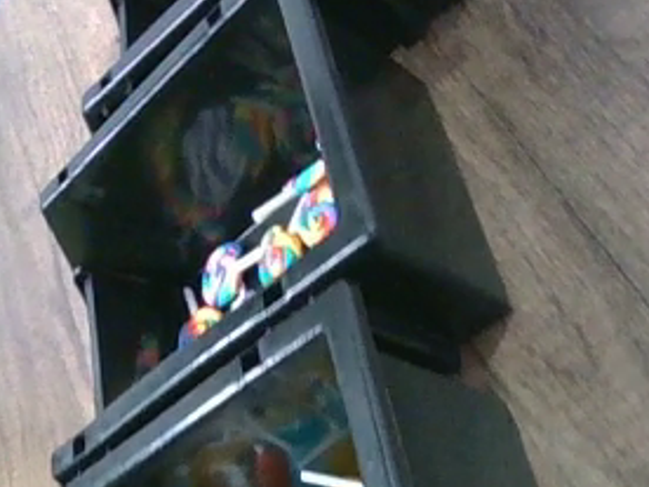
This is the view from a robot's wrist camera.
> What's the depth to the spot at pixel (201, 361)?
246 millimeters
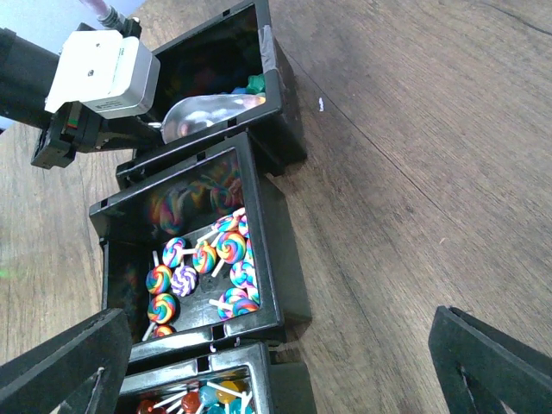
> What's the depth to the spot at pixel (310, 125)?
292 millimeters
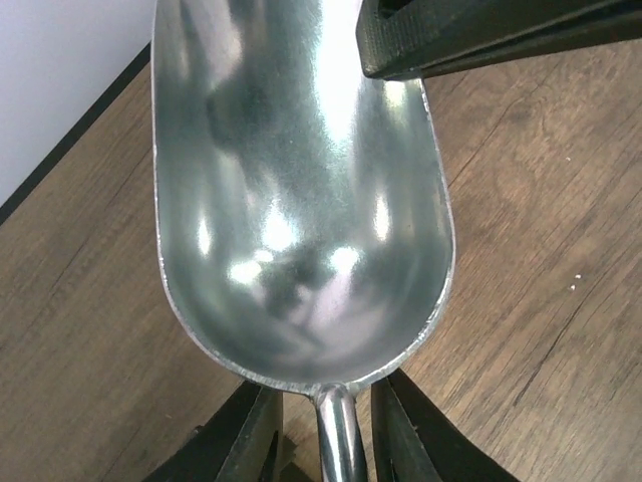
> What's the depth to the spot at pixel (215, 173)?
105 millimeters
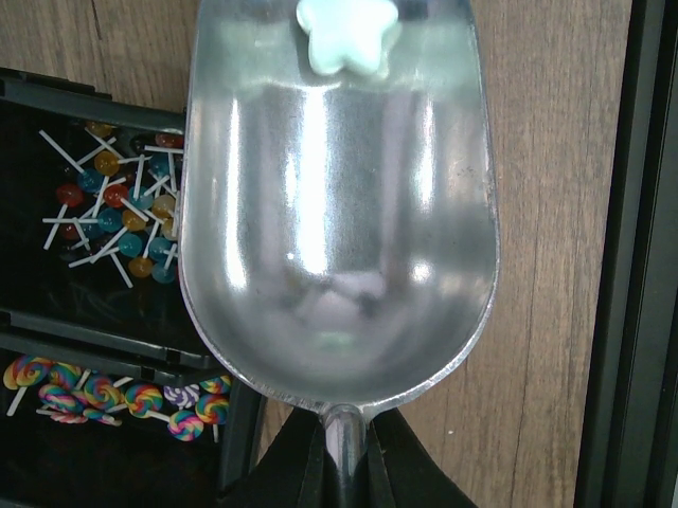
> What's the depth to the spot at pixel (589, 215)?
250 millimeters
